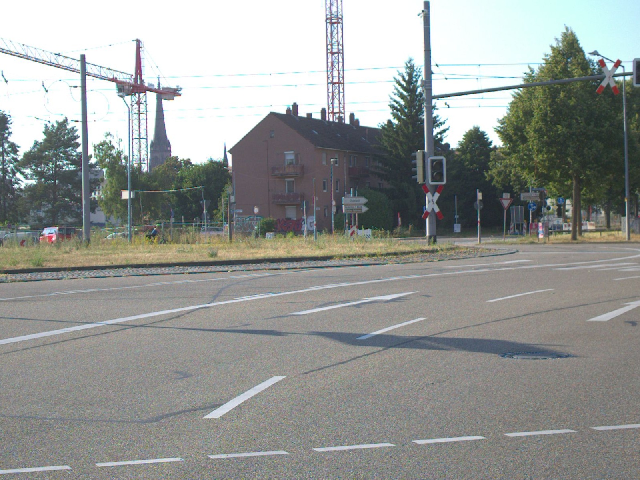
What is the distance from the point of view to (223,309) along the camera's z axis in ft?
68.9

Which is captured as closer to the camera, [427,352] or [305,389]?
[305,389]

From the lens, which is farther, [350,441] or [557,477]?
[350,441]

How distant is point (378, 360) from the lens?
47.3 feet

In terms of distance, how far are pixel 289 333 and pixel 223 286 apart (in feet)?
30.8

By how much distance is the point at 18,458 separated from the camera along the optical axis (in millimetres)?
8587

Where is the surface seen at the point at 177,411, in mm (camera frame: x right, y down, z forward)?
(-1109, 1329, 10677)

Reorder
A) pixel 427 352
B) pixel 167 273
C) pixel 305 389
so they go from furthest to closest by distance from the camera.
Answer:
pixel 167 273, pixel 427 352, pixel 305 389

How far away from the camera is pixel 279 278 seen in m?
29.0

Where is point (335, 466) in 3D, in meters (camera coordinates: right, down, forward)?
(0.10, 1.38, 8.43)

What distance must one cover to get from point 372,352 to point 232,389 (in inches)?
126

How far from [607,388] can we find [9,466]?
5.74 metres

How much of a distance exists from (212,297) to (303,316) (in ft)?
13.8

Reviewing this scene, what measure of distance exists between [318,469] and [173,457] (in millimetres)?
934

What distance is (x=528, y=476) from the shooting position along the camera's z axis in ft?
26.3

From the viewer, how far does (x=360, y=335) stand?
17.0 m

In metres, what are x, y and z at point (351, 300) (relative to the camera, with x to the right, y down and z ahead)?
(0.53, 1.00, 22.84)

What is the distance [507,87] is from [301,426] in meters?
39.5

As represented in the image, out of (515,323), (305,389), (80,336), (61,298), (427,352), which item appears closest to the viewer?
(305,389)

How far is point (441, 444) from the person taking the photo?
30.1ft

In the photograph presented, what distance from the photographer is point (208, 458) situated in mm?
8593

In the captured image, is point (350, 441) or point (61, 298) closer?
point (350, 441)

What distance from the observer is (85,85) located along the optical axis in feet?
199
